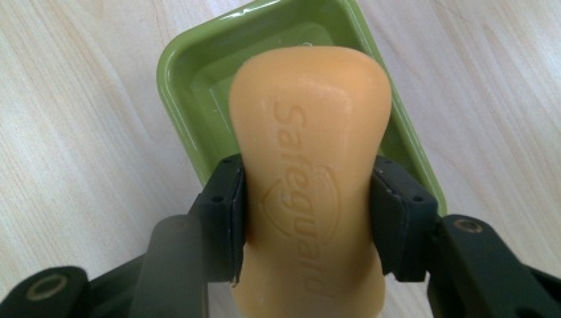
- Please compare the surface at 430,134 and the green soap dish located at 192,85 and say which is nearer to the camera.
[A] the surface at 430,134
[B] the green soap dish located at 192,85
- B
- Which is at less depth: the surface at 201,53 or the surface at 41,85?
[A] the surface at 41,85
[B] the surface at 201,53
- B
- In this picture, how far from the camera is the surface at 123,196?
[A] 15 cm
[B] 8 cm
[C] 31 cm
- A
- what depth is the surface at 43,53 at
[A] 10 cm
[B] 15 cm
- B
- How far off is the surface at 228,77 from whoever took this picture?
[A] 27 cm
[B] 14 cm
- B
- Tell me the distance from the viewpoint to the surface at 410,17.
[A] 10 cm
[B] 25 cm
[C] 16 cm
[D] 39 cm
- C
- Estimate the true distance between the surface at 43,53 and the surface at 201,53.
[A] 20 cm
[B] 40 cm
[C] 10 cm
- C
